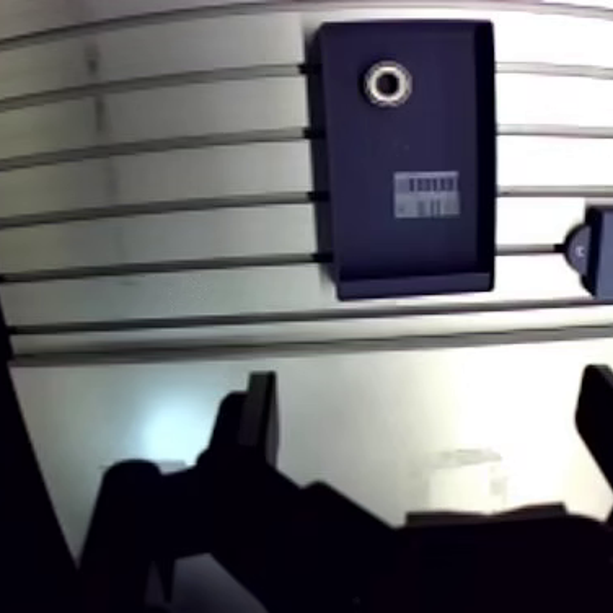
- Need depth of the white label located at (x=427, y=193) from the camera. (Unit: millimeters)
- Looks like 474 mm.
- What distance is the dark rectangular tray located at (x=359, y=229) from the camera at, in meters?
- 0.484 m, roughly.
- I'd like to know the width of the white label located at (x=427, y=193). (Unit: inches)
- Approximately 1.4 in.
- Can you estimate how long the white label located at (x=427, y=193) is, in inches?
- I'd say 2.0 in.
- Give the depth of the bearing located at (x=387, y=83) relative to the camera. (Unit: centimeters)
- The bearing located at (x=387, y=83) sits about 43.8 cm away.
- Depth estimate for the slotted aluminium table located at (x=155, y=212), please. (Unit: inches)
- It's roughly 19.0 in from the lens.
